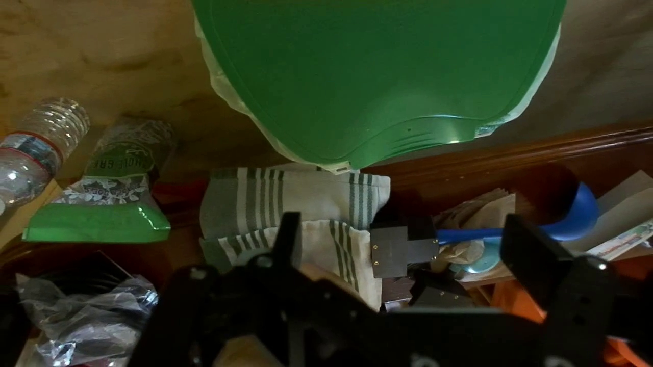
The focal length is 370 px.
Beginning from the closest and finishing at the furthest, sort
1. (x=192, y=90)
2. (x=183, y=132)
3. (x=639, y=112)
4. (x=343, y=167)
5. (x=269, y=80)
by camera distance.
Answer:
(x=269, y=80) < (x=343, y=167) < (x=192, y=90) < (x=183, y=132) < (x=639, y=112)

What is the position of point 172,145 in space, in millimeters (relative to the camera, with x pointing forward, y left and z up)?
(529, 222, 56)

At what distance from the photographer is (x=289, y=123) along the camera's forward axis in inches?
11.87

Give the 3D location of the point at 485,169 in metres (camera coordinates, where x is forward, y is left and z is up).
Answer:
(0.491, -0.205, 0.020)

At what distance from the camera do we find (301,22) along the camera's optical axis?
0.257 m

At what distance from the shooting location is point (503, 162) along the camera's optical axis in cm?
48.7

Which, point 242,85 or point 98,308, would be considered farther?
point 98,308

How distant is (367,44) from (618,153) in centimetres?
41.9

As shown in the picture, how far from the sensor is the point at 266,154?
59.9cm

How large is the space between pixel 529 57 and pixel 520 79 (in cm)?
1.8

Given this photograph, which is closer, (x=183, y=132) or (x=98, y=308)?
(x=98, y=308)

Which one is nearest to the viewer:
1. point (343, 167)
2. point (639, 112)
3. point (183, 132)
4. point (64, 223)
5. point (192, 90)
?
point (343, 167)

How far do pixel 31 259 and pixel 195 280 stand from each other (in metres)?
0.506

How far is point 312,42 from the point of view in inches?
10.43

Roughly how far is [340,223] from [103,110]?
36.6 centimetres

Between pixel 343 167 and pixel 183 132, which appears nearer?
pixel 343 167

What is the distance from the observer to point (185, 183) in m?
0.563

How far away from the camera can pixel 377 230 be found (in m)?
0.447

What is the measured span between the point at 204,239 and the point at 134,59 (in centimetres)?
24.9

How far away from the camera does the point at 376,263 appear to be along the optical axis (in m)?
0.458

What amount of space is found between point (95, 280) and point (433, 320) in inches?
19.56

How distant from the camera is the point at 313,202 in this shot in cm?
45.9

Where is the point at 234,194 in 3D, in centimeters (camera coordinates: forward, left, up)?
(46.1, 11.6, -1.2)
